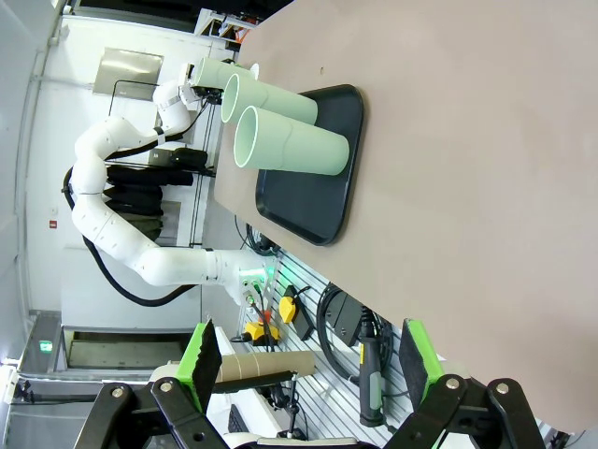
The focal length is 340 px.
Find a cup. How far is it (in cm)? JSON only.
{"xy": [273, 140], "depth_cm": 43.2}
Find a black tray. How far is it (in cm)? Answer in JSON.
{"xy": [306, 203], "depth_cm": 61.2}
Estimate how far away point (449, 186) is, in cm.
35.1
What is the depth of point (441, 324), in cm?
34.9
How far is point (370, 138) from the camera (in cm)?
46.9
